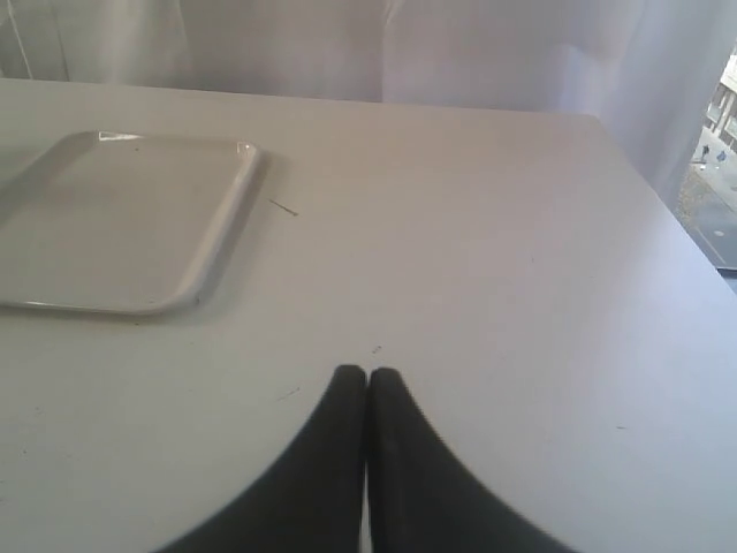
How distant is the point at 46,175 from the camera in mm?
492

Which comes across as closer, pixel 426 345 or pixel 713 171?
pixel 426 345

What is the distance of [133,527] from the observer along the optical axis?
245 mm

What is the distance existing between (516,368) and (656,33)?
461mm

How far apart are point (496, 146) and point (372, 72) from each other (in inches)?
7.18

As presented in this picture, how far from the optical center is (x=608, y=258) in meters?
0.41

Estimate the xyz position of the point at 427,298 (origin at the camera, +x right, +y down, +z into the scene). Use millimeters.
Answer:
(39, 32, 369)

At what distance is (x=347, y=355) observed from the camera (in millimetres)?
328

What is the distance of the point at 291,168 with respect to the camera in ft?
1.69

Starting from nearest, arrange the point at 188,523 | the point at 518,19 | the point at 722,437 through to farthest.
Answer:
1. the point at 188,523
2. the point at 722,437
3. the point at 518,19

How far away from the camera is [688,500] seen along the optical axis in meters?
0.26

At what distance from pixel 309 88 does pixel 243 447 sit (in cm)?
48.4

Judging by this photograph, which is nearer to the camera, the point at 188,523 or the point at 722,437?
the point at 188,523

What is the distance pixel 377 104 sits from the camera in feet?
2.12

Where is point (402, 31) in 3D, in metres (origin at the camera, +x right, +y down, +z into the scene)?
(0.039, -0.239, 0.624)

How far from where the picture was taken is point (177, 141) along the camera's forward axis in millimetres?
556

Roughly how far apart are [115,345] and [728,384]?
0.35 metres

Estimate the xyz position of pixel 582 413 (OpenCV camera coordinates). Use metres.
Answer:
(0.112, 0.085, 0.298)

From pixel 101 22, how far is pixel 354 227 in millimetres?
430

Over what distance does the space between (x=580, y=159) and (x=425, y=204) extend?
17.9 cm

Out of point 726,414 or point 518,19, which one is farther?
point 518,19

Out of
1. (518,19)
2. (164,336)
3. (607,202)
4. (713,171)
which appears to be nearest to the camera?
(164,336)

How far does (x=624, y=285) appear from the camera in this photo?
385mm
